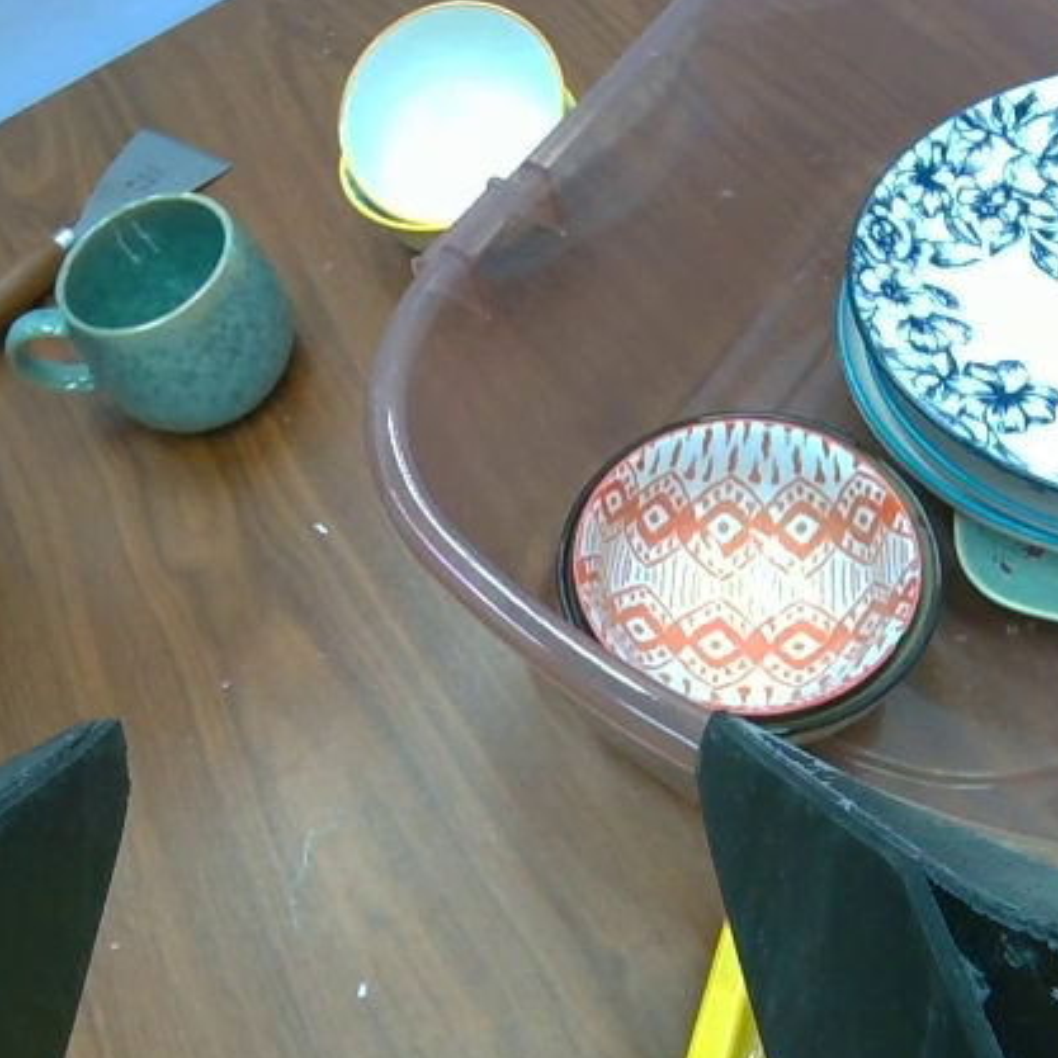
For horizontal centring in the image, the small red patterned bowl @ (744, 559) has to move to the left.
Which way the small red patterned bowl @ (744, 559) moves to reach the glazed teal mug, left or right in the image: left.
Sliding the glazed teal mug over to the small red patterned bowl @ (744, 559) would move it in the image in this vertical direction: down.
